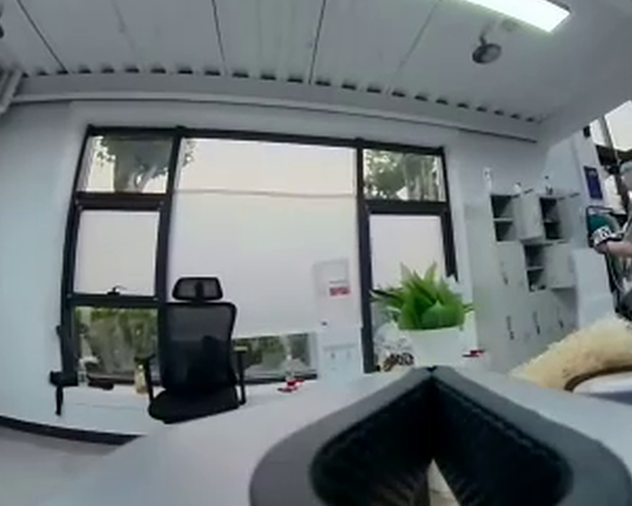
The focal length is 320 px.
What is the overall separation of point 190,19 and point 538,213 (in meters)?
3.256

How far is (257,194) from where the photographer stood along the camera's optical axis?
304.1cm

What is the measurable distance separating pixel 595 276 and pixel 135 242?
164.90 inches

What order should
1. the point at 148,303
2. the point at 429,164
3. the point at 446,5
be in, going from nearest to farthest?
the point at 446,5 < the point at 148,303 < the point at 429,164

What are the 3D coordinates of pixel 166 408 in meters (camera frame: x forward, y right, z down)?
(1.849, -0.909, 0.900)

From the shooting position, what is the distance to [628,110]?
3867mm

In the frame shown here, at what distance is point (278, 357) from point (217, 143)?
2055 mm

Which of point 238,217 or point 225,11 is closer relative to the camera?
point 225,11

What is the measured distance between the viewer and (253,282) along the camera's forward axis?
294.3cm

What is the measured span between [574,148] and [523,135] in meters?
1.057

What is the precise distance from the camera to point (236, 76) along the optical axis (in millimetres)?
2702

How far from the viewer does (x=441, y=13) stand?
175.5 centimetres

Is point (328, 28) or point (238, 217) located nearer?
point (328, 28)

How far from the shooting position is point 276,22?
2.047 metres

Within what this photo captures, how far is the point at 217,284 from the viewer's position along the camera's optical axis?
8.124 ft

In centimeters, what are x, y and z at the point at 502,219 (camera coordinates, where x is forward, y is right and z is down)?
(240.6, 160.3, -27.3)

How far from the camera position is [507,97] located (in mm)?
2623

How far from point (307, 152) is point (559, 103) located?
9.441 ft

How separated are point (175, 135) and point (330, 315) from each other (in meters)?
2.220

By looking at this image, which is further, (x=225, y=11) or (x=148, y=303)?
(x=148, y=303)

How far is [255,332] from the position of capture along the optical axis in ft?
9.535

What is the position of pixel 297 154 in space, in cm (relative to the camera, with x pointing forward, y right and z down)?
(312.5, -21.5, -96.3)

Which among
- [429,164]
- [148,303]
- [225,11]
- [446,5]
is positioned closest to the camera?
[446,5]
